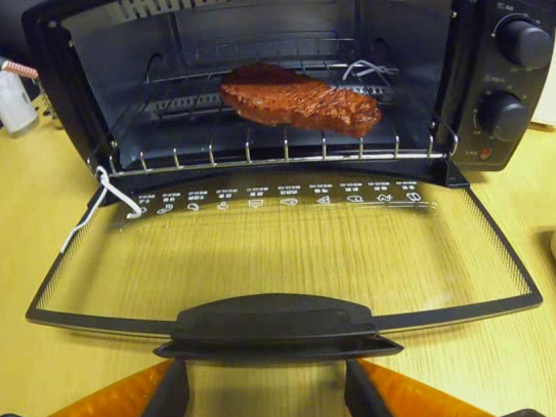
Input: Between the small bottle at pixel (6, 90) and the black toaster oven at pixel (502, 68), what's closest to the camera? Reply in plain English.
Output: The black toaster oven, by the look of it.
Input: Point (227, 261) — depth? Reply in plain English.
Output: Depth: 8 inches.
Input: So how far away from us is point (65, 135) in this picture? Reply in plain English.
Output: About 15 inches from the camera.
Input: Is point (297, 388) nearer the camera than point (430, 102) is?
Output: yes
Input: depth from camera for point (166, 261)
Reply in plain English.
Output: Around 8 inches.
